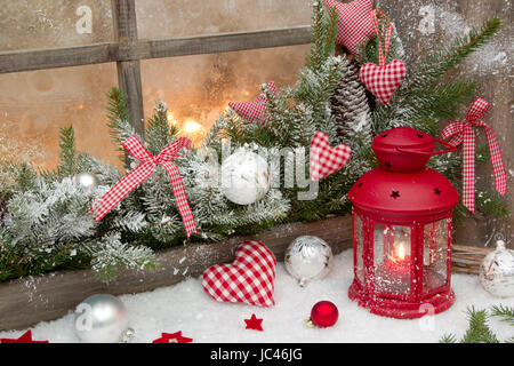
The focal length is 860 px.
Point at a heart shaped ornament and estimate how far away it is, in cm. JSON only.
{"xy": [243, 277], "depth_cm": 97.9}
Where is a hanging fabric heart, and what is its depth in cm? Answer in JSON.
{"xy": [382, 71], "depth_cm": 102.8}
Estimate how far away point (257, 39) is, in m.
1.11
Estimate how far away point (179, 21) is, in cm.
107.3
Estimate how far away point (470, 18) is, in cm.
103.9
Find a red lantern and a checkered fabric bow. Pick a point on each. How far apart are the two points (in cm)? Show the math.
Red lantern: at (403, 230), depth ≈ 100.8 cm
Checkered fabric bow: at (470, 148), depth ≈ 100.0 cm
Difference in the image plane ≈ 12.2 cm
Depth difference = 100.8 - 100.0 = 0.8 cm
Total distance = sqrt(difference in the image plane^2 + depth difference^2) = sqrt(12.2^2 + 0.8^2) = 12.2 cm
